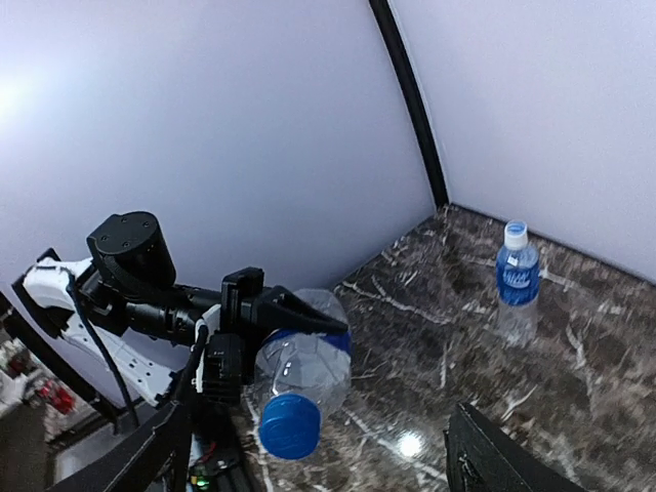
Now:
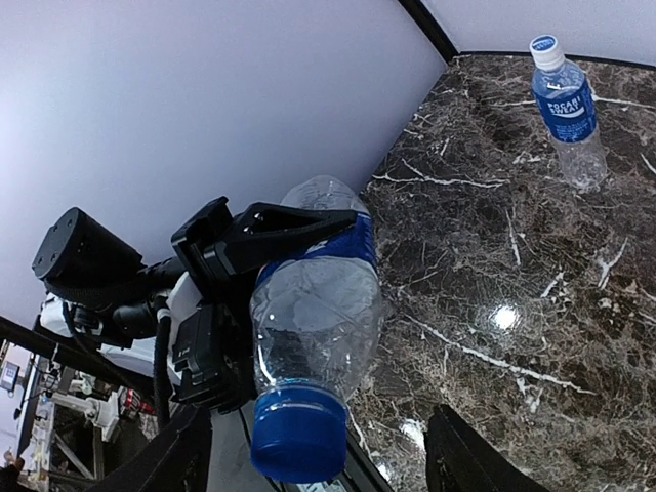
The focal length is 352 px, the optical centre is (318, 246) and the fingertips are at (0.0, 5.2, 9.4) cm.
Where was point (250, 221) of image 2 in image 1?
[277, 297]
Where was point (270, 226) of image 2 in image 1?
[290, 306]
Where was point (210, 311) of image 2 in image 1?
[238, 338]
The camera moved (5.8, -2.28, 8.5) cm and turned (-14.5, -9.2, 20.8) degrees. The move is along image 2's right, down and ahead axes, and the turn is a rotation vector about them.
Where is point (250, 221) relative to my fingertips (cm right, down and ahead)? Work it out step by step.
Same point in image 1: (277, 297)
Lens distortion: small
Corrected for the turn = (277, 297) rotated by (14.5, 9.2, -20.8) degrees = (337, 210)
Shift in x = 337 - 250 = 87 px
Pixels from centre = 337 - 318 = 19 px
Depth = (focal length * move right - pixels from centre * move ahead) / shift = (352 * 5.8 - 19 * 8.5) / 87 = (2041.6 - 161.5) / 87 = 1880.1 / 87 = 21.6 cm
Right of the camera = (x - centre x) * depth / focal length = (250 - 318) * 21.6 / 352 = -4.2 cm
Down from the camera = (y - centre y) * depth / focal length = (221 - 246) * 21.6 / 352 = -1.5 cm
From the fingertips = (right, down, depth) - fingertips = (-4.2, -1.5, 21.6) - (0.0, 5.2, 9.4) = (-4.2, -6.7, 12.2) cm
Would closing now pinch that exact spot? no
